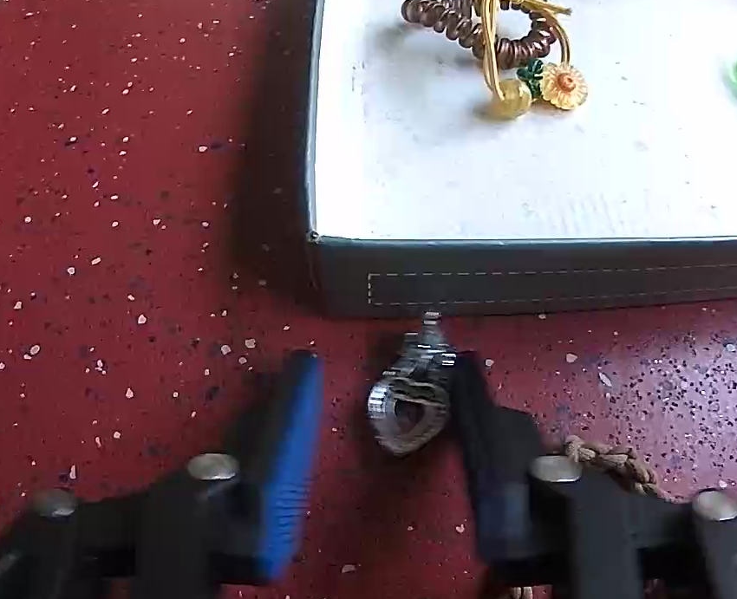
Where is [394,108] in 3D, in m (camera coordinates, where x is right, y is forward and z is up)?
(0.009, 0.175, 0.065)

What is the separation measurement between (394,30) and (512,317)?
0.131 meters

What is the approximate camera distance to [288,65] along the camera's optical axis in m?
0.193

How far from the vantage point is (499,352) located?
13.6 cm

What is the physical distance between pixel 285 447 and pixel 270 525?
17 millimetres

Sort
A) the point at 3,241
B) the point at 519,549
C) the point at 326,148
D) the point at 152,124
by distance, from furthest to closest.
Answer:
1. the point at 152,124
2. the point at 3,241
3. the point at 326,148
4. the point at 519,549

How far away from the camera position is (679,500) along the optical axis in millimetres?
115

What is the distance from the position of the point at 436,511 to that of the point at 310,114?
3.93 inches

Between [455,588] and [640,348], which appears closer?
[455,588]

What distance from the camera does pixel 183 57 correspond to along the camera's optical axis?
0.199 meters

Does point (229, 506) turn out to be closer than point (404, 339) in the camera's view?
Yes

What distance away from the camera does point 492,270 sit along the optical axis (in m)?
0.117

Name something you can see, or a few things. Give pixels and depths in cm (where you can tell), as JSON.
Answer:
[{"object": "braided beige bracelet", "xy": [604, 464]}, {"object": "brown spiral tie", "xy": [450, 18]}, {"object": "silver heart-shaped watch", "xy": [405, 407], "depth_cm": 12.8}, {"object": "grey tray", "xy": [640, 269], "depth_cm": 11.8}]

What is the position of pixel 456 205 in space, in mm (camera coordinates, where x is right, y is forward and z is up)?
(26, 156, 28)

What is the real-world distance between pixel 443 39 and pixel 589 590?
0.649ft

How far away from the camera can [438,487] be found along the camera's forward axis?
12.0cm

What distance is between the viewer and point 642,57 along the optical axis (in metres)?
0.191

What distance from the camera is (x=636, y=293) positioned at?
0.428 feet
